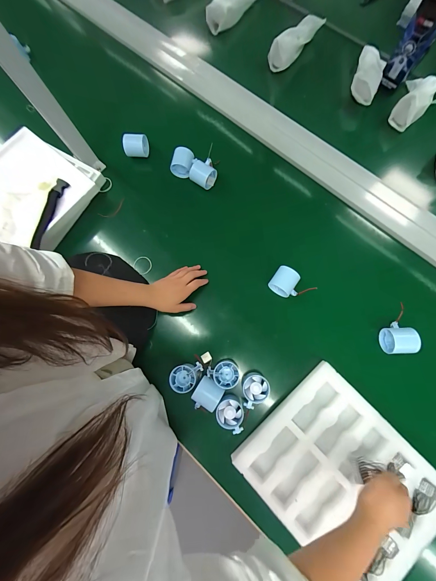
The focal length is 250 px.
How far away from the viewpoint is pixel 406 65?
669mm

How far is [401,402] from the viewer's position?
148.8 cm

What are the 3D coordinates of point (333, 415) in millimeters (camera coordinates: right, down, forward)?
(232, 251, 495)

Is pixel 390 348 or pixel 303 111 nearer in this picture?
pixel 390 348

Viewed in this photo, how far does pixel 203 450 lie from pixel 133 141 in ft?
2.575

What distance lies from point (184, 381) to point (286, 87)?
1.002 m

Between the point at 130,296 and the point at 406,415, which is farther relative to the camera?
the point at 406,415

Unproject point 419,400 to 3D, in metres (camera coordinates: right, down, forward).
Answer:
(1.188, 0.650, 1.449)

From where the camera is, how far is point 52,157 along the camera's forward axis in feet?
2.023

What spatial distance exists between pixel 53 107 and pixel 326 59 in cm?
83.3

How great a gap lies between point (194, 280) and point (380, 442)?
50.6 centimetres

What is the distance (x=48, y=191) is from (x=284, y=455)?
0.791m

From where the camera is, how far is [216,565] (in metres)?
0.266

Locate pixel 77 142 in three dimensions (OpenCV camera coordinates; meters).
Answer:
(-0.332, -0.350, 0.582)

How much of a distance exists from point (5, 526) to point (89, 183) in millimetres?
624

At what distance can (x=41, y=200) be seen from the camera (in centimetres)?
59.8

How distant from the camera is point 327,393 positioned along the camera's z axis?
0.514 metres

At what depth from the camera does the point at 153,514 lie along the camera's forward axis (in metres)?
0.226

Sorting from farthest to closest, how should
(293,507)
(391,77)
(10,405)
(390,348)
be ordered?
(391,77)
(390,348)
(293,507)
(10,405)

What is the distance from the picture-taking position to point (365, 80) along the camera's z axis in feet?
2.089

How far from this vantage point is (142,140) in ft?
2.147

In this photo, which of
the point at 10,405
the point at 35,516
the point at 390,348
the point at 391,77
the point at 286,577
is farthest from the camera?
the point at 391,77

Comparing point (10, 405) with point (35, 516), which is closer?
point (35, 516)
